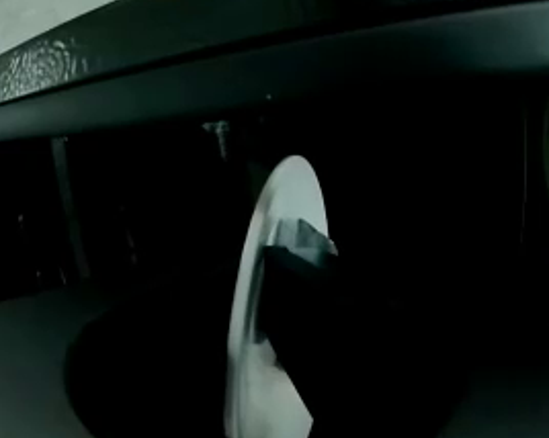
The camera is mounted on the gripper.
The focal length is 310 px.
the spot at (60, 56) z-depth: 7 centimeters
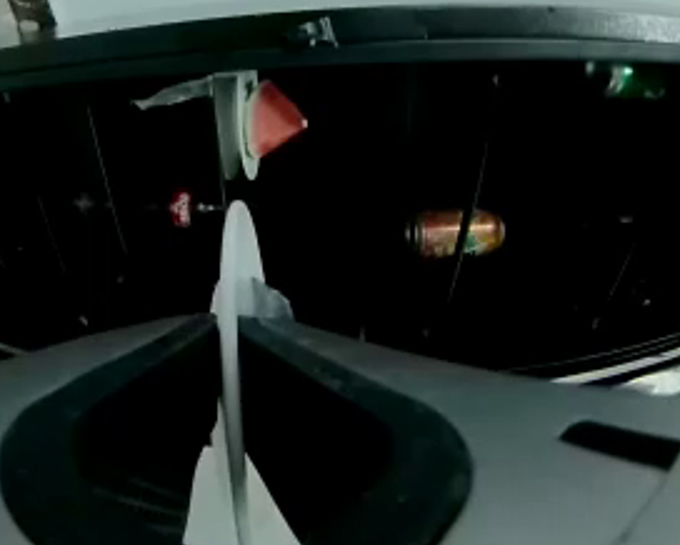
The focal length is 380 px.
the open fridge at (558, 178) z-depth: 51 centimeters
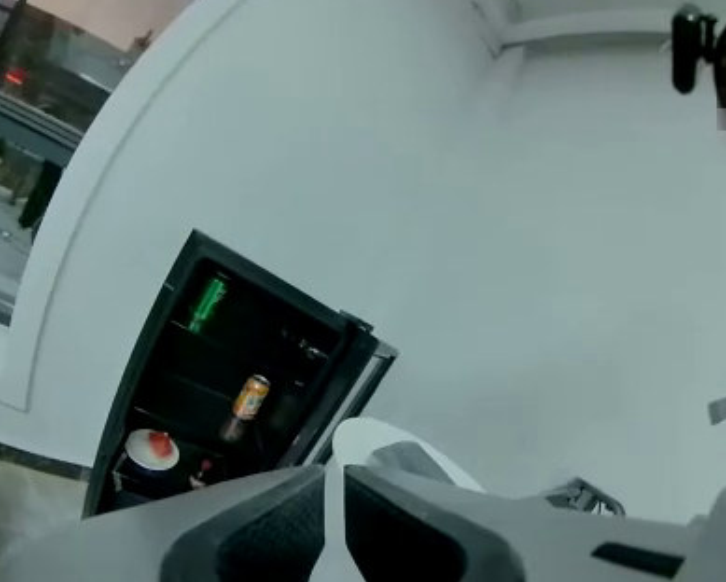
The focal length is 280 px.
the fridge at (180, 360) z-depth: 61 centimeters
